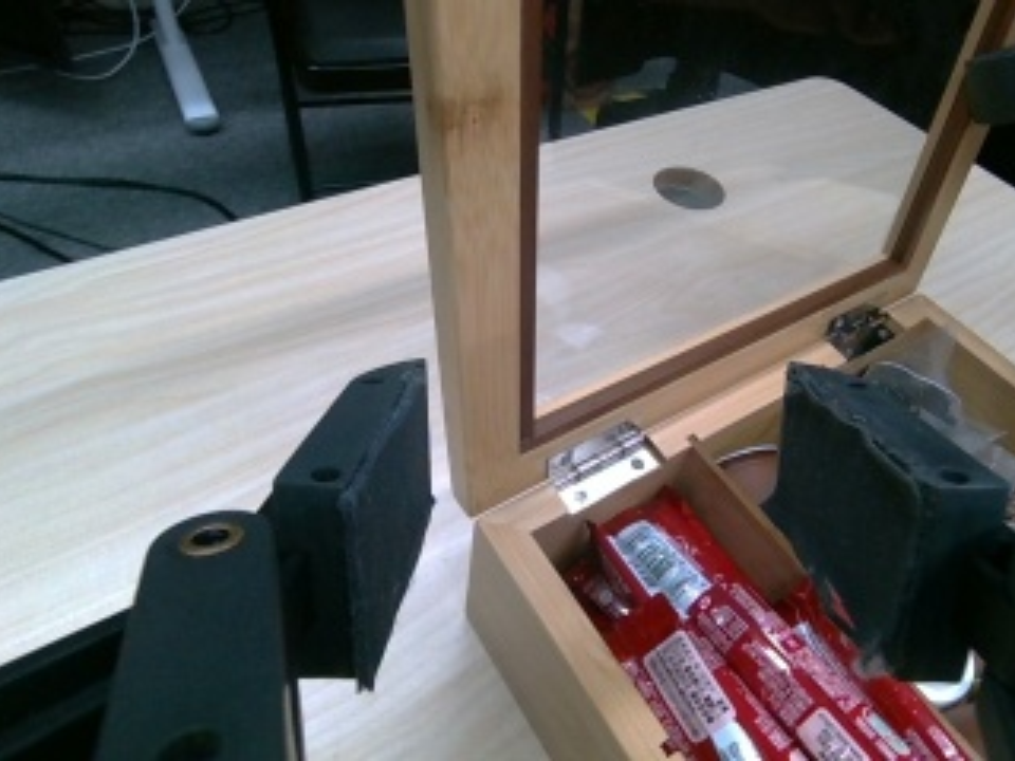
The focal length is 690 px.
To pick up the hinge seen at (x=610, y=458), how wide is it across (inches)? 0.7 in
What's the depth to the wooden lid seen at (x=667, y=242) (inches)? 8.4 in
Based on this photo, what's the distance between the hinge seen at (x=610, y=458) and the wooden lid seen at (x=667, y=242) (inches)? 2.8 in
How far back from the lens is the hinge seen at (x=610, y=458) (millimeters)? 226 mm
